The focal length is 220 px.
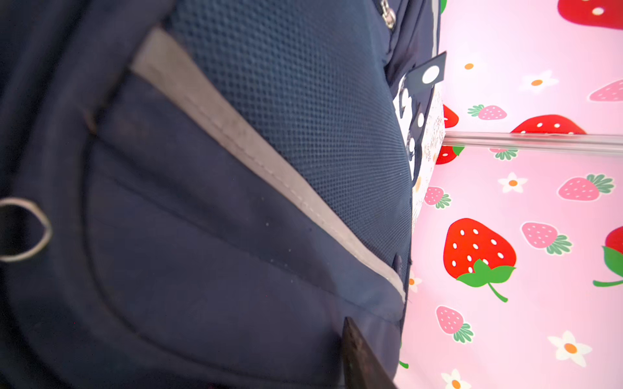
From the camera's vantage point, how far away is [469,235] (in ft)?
2.17

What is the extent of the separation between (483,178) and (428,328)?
1.536 feet

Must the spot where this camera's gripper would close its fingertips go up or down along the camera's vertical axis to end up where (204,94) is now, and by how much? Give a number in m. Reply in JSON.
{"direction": "up", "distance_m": 0.075}

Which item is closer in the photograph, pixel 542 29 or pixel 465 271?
pixel 542 29

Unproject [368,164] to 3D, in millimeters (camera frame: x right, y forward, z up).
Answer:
(34, 111, 19)

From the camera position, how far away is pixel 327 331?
0.09 metres

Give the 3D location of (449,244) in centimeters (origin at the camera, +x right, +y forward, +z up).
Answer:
(46.2, 68.3, -11.9)

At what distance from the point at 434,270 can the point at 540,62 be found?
0.54 metres

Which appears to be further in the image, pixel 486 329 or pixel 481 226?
pixel 481 226

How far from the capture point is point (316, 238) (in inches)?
3.30

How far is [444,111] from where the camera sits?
0.69 meters

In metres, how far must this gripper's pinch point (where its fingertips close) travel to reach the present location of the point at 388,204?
0.09

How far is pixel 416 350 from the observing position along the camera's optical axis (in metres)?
0.65

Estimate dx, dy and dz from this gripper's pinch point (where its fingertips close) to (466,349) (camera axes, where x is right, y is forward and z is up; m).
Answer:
(0.445, 0.491, -0.317)

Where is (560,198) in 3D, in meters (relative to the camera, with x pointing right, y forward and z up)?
(0.686, 0.577, 0.014)

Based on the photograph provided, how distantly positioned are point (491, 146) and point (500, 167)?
7.3 centimetres

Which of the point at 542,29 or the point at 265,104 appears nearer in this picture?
the point at 265,104

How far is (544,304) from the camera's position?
532 mm

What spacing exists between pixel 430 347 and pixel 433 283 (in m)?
0.17

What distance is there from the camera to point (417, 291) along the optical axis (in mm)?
692

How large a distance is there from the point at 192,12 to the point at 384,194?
0.12 metres

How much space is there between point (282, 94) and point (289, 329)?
73 millimetres

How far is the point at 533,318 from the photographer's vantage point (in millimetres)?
536

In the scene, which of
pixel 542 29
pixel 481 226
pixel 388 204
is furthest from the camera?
pixel 481 226

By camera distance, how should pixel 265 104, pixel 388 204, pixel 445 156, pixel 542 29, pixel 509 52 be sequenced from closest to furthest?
pixel 265 104, pixel 388 204, pixel 542 29, pixel 509 52, pixel 445 156

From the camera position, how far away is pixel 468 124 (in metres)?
0.70

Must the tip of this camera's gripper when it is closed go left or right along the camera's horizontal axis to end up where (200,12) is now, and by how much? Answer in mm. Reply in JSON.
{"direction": "left", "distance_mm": 22}
